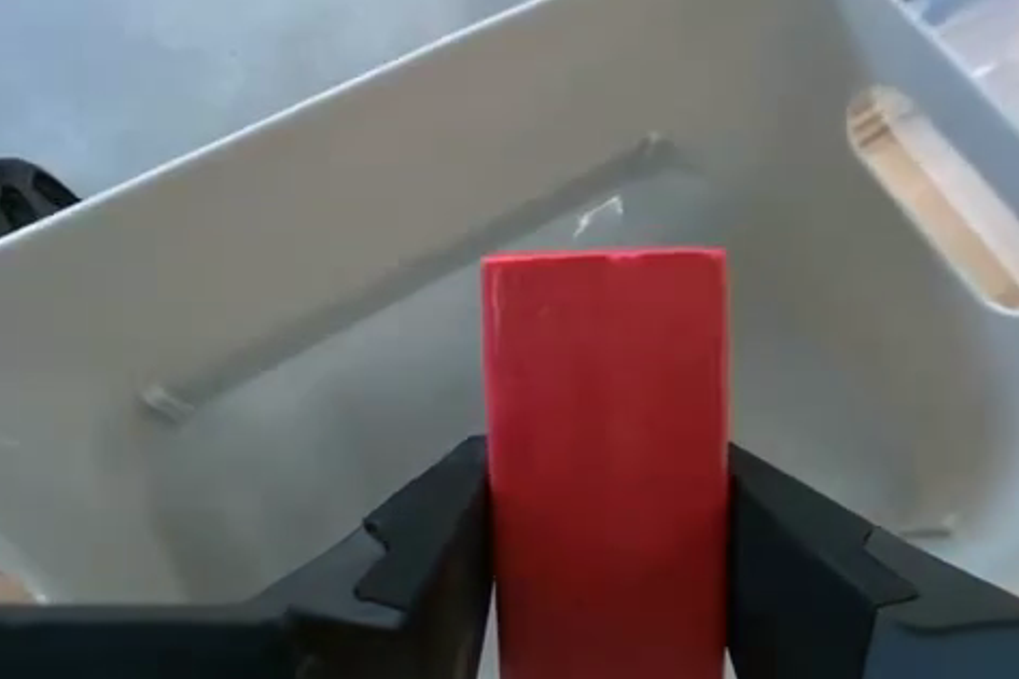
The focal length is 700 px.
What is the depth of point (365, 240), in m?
0.158
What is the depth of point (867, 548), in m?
0.071
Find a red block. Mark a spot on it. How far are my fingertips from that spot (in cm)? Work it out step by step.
Where the fingertips would meet: at (605, 473), depth ≈ 11.0 cm
Red block: at (604, 453), depth ≈ 8.6 cm
Forward = object depth - fingertip depth = 8.6 - 11.0 = -2.4 cm
Right of the fingertips ≈ -0.2 cm
Down from the fingertips ≈ -0.6 cm
Total distance = sqrt(forward^2 + right^2 + down^2) = sqrt((-2.4)^2 + (-0.2)^2 + (-0.6)^2) = 2.5 cm
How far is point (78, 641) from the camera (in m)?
0.034
